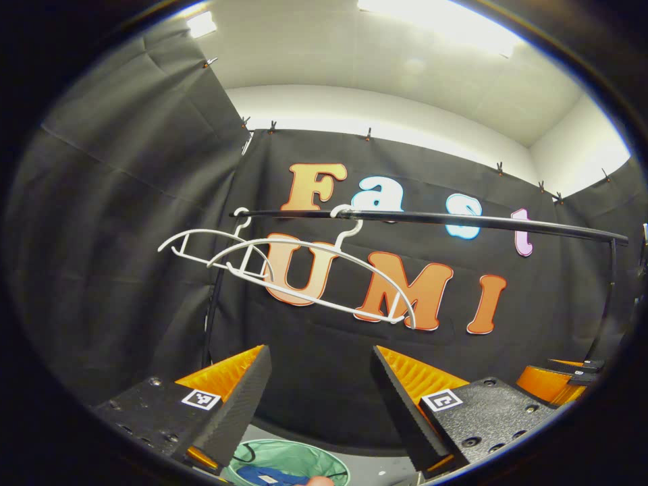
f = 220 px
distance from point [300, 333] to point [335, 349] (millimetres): 146
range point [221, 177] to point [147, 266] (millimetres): 618
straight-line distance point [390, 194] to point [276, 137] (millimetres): 689
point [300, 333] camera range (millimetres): 729
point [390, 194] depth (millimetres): 798
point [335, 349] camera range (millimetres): 686
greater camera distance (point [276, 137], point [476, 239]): point [276, 137]
